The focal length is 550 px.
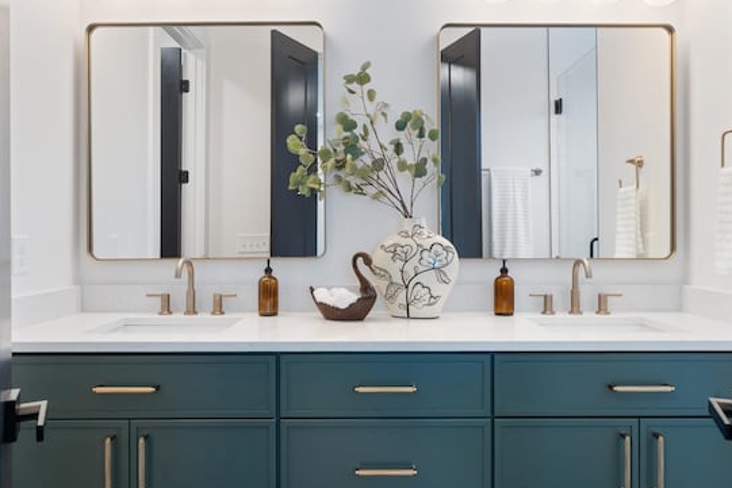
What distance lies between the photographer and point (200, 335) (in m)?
1.67

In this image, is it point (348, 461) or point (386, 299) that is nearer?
point (348, 461)

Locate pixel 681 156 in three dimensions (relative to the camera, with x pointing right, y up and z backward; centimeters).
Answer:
(117, 33, -201)

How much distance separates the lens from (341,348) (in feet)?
4.72

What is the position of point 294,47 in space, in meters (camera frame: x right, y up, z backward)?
(-0.26, 0.72, -2.00)

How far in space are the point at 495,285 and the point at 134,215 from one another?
133 cm

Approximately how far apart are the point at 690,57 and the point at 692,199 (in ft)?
1.70

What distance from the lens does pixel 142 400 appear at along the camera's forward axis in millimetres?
1449

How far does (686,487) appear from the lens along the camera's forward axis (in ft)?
4.68

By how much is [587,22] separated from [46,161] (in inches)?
77.5

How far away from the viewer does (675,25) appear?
6.58ft

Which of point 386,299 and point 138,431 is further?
point 386,299

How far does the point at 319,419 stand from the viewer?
1440mm

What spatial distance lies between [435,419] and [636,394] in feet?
1.76

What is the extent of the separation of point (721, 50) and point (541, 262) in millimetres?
916

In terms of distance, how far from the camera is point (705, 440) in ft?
4.68

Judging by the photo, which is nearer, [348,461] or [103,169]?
[348,461]

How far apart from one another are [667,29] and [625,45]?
161 millimetres

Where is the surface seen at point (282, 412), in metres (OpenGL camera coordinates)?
(-0.22, -0.44, -1.44)

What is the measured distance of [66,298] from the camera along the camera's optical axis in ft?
6.35

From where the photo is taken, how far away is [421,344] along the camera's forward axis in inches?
56.5
